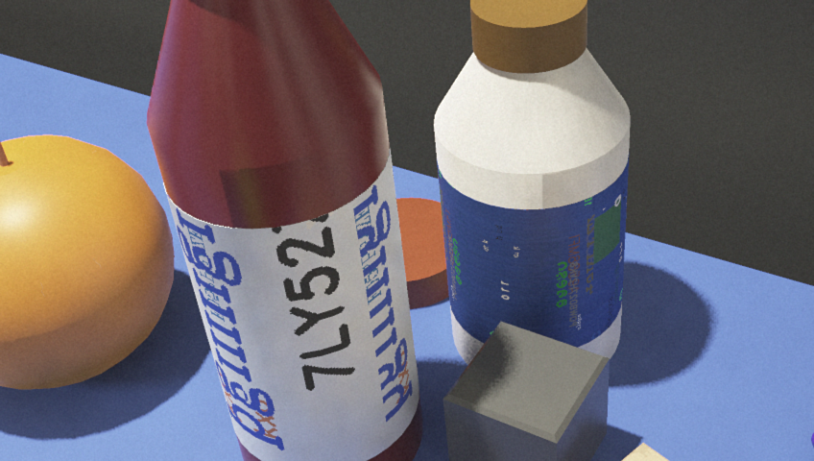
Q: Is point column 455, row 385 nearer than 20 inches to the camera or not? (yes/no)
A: yes
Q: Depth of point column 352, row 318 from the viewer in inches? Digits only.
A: 10.3
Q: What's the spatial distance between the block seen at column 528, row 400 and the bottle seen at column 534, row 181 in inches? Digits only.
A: 2.3
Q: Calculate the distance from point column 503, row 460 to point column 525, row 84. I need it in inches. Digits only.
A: 3.9
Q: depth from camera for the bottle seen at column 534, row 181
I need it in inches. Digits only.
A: 10.9
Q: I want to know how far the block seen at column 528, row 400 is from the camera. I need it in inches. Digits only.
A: 11.0
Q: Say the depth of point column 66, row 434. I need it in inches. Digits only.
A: 13.0
